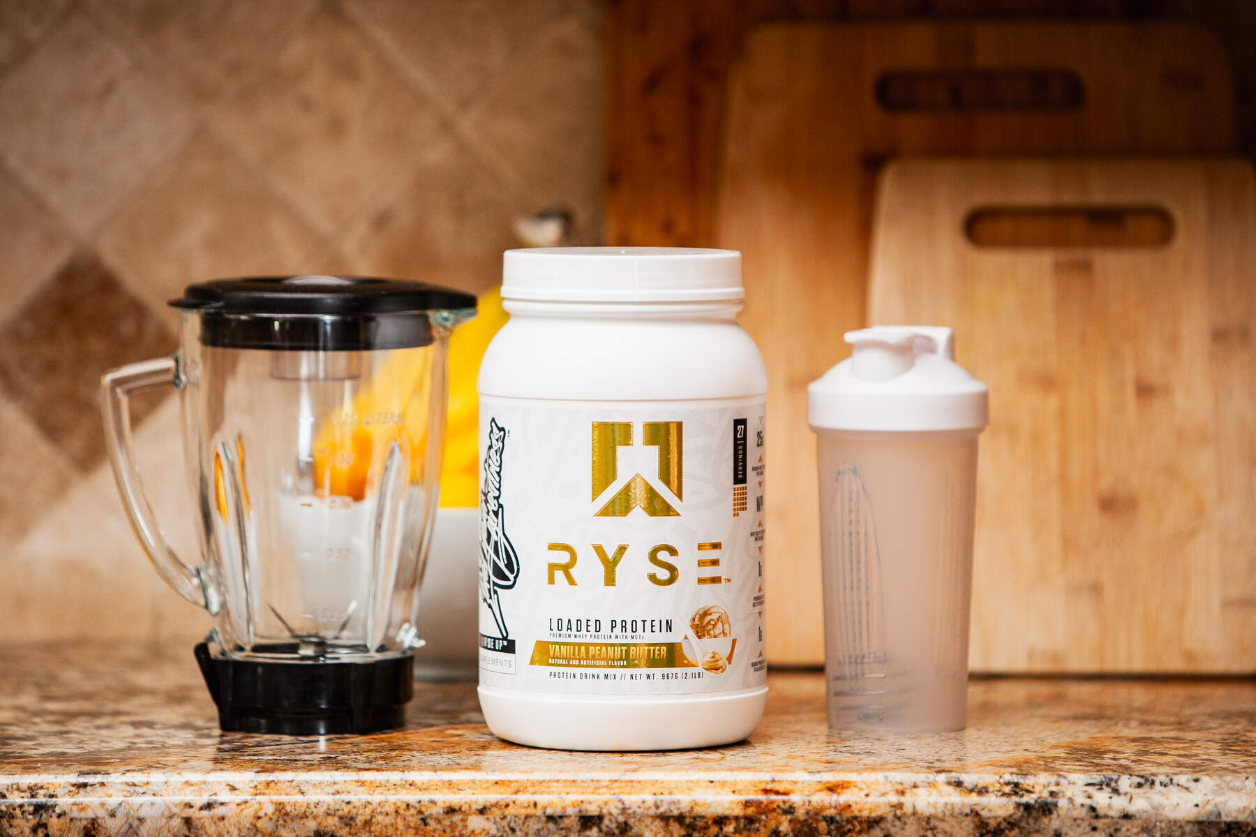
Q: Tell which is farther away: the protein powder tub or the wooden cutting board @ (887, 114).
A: the wooden cutting board
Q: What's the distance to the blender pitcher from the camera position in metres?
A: 1.05 m
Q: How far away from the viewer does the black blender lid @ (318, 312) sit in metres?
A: 1.02 m
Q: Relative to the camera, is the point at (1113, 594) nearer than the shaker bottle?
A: no
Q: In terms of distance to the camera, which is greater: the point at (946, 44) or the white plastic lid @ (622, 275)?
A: the point at (946, 44)
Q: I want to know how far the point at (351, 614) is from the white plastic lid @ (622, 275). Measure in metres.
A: 0.24 m
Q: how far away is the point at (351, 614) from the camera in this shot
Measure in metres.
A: 1.06 m
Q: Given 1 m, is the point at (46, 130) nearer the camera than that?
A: no
